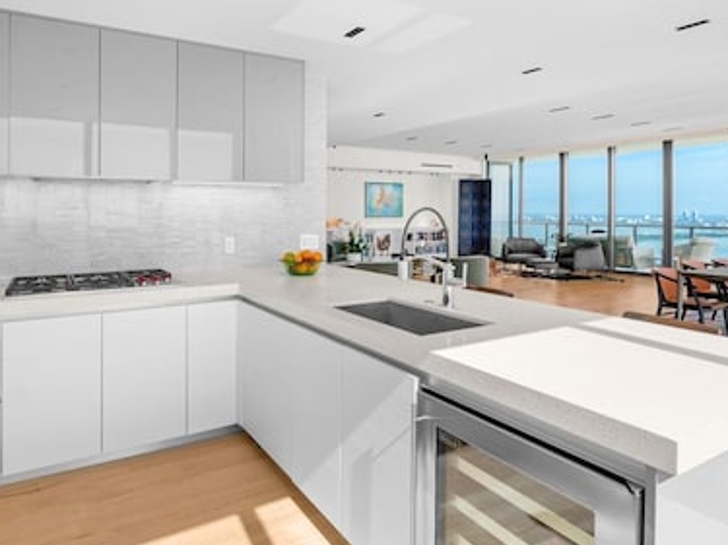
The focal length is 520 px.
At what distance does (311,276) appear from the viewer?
3.16 meters

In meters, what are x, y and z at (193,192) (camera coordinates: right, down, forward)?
(-1.12, -0.52, 3.21)

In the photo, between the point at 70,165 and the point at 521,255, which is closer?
the point at 70,165

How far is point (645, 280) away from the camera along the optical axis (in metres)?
10.5

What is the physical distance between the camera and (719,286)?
6.02 metres

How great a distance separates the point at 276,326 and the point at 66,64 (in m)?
1.81

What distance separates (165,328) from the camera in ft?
8.34

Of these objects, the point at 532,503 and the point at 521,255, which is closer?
the point at 532,503

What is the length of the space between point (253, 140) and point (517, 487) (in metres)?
2.53

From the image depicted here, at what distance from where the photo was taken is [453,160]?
12.1m

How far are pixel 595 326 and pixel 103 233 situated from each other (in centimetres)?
259

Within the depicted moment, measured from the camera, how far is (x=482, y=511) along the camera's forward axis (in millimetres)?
1444

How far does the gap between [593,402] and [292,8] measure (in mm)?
2389

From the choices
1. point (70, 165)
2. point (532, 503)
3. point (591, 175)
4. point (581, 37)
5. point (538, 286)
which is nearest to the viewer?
point (532, 503)

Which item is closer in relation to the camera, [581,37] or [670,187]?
[581,37]

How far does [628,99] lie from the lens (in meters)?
5.92

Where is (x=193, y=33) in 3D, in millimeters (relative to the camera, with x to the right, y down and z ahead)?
(-1004, -1396, 2815)

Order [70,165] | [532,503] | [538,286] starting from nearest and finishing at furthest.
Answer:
[532,503] < [70,165] < [538,286]

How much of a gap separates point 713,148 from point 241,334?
10.4 m

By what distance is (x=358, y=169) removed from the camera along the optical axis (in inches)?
407

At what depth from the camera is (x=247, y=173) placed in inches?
125

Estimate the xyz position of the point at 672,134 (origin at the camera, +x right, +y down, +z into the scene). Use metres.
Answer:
(4.90, -2.28, 9.10)

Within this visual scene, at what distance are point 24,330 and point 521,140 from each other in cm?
881
